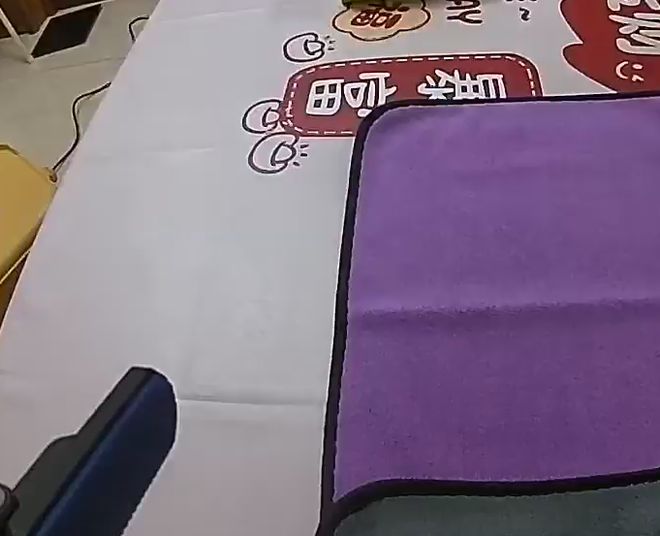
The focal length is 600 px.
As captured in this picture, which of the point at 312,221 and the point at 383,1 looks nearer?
the point at 312,221

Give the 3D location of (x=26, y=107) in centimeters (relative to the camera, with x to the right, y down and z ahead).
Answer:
(-108.9, -52.7, 185.6)

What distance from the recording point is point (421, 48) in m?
0.500

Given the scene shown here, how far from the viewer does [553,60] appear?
18.31 inches

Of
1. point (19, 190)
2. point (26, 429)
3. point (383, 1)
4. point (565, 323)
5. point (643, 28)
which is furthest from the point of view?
point (19, 190)

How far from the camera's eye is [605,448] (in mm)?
289

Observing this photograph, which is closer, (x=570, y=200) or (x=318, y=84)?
(x=570, y=200)

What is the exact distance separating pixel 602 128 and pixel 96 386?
0.407 metres

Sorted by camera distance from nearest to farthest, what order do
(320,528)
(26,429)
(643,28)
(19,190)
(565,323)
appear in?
(320,528)
(565,323)
(26,429)
(643,28)
(19,190)

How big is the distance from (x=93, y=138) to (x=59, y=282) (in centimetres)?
15.5

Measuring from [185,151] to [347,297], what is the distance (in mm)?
202

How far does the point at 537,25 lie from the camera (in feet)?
1.624

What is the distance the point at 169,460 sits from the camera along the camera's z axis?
0.337 m

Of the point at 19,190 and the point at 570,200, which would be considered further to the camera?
the point at 19,190

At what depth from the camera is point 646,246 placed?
0.350 metres

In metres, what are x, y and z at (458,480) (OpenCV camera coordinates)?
(0.065, 0.114, 0.298)

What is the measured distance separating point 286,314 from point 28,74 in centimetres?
209.4

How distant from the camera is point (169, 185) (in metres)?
0.459

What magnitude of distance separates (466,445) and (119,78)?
475 mm

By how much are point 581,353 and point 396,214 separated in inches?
6.02

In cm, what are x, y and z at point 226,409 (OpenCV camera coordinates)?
(-6.4, 8.5, 35.0)

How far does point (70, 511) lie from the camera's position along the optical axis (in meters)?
0.078

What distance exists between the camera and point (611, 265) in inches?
13.69
